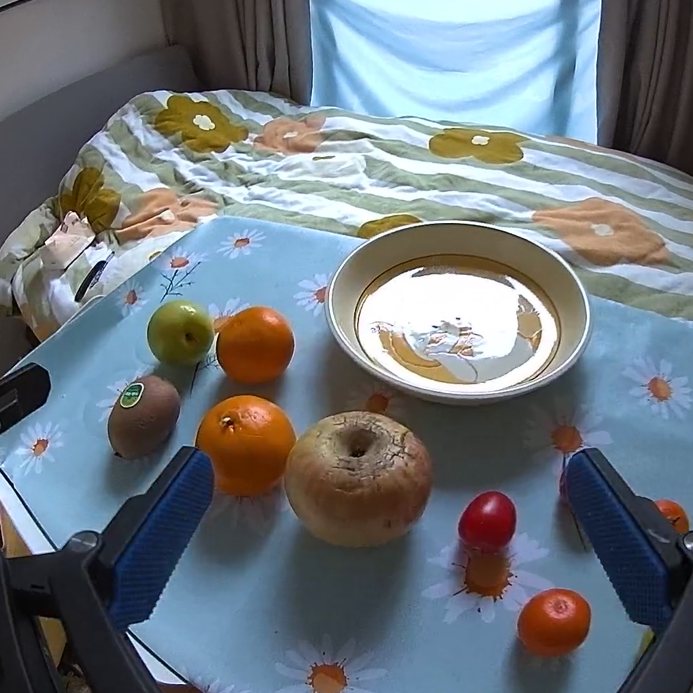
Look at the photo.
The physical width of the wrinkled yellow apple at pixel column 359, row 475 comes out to 69 mm.
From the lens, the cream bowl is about 330 mm away.
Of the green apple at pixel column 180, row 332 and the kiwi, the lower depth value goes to the kiwi.
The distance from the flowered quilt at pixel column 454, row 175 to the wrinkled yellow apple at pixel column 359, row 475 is 868 mm.
